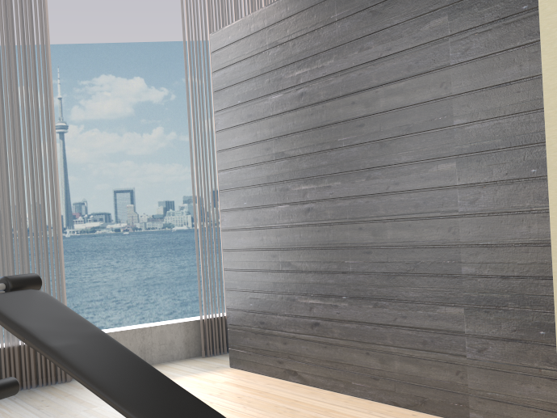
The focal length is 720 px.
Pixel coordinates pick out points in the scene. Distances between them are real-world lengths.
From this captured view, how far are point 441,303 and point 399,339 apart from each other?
33 cm

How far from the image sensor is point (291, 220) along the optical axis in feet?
13.1

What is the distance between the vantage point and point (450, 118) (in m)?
3.02

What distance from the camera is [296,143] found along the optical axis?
12.9ft

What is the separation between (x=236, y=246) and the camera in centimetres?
448

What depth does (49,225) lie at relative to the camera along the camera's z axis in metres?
4.47

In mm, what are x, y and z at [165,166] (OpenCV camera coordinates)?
(-5245, -1972, 33598)

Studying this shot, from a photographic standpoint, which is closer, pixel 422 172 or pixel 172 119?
pixel 422 172

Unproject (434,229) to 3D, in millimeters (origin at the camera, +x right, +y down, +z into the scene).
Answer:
(685, 88, 3112)

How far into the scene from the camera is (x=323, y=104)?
3.73 m

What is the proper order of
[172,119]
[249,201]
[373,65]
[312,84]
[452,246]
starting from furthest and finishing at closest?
[172,119] → [249,201] → [312,84] → [373,65] → [452,246]

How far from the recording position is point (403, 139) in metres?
3.26

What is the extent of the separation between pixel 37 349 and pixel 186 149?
31460mm

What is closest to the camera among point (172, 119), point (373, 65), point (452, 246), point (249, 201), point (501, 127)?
point (501, 127)

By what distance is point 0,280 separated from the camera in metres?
2.96

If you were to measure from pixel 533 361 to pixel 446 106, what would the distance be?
1.11 meters

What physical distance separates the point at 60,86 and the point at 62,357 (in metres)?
32.7

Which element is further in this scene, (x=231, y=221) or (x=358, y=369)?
(x=231, y=221)

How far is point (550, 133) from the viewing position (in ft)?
5.37

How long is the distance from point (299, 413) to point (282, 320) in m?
0.83

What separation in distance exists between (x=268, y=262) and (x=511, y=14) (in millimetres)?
2026

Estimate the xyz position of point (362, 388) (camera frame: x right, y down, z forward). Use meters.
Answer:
(0.42, 0.90, 3.54)

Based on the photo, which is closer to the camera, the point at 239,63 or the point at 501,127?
the point at 501,127
